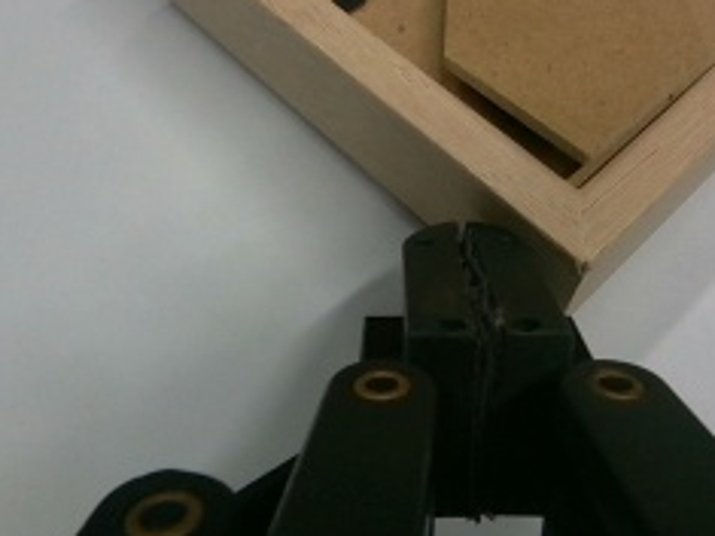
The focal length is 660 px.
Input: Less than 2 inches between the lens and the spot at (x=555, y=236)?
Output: no
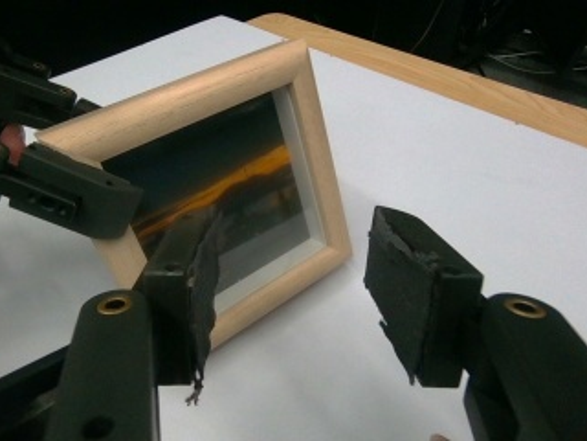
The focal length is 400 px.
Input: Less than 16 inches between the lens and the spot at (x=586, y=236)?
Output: yes
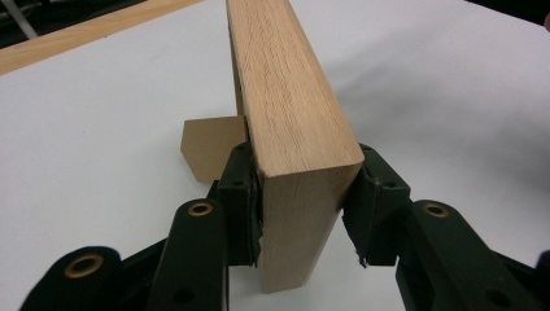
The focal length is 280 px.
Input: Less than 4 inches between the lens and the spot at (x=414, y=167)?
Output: no
